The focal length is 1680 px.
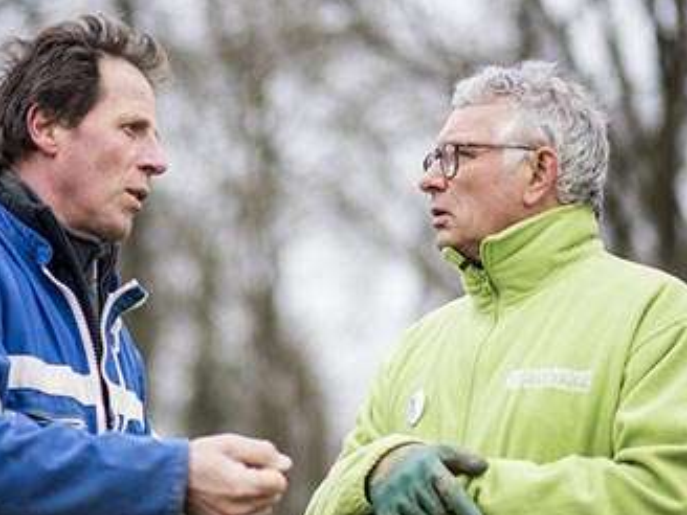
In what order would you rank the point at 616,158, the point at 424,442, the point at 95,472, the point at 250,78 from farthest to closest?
the point at 250,78 > the point at 616,158 > the point at 424,442 > the point at 95,472

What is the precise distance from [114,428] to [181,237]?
16516 mm

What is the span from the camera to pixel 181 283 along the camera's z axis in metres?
21.5

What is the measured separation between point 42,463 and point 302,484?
16888 millimetres

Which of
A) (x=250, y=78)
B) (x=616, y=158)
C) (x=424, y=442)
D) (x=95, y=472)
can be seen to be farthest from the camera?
(x=250, y=78)

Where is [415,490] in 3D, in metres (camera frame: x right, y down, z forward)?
(0.15, 0.48, 3.47)

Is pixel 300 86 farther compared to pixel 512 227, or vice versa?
pixel 300 86

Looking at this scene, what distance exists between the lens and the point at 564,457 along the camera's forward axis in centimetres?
358

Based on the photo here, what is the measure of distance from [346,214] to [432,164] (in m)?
15.6

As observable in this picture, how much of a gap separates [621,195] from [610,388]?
678 cm

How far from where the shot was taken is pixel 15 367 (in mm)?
3430

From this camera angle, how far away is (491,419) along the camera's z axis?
145 inches

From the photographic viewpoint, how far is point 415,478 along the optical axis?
3.46 meters

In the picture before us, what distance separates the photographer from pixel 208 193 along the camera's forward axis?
19.3 meters

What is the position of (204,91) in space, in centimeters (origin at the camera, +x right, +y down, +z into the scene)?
(-157, -187, 1892)

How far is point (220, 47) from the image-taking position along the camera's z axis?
1885 centimetres

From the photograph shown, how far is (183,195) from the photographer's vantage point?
63.6 ft

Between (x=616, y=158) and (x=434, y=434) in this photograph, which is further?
(x=616, y=158)

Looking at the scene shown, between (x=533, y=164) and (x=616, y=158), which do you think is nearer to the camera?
(x=533, y=164)

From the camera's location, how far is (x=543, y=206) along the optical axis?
3956mm

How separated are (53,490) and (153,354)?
18148mm

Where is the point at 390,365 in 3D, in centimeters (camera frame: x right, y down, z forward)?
(12, 27, 414)

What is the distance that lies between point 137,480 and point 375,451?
0.71m
